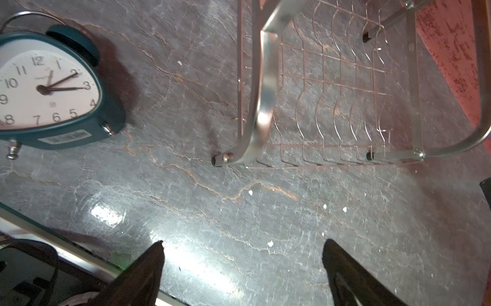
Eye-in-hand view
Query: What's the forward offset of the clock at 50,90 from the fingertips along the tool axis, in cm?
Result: Around 8.0 cm to go.
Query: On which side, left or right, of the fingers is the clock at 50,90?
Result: Hmm, left.
